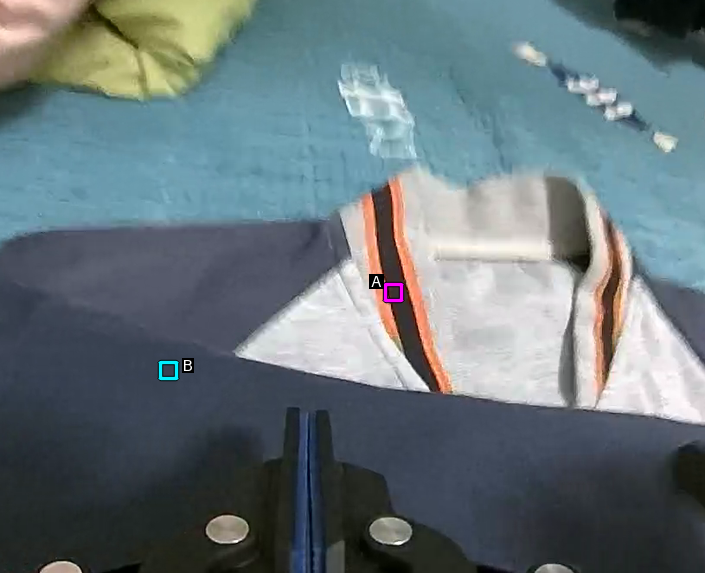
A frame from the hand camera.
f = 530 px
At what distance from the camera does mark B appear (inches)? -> 5.9 inches
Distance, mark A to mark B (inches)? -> 3.3 inches
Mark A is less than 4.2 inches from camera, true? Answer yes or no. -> no
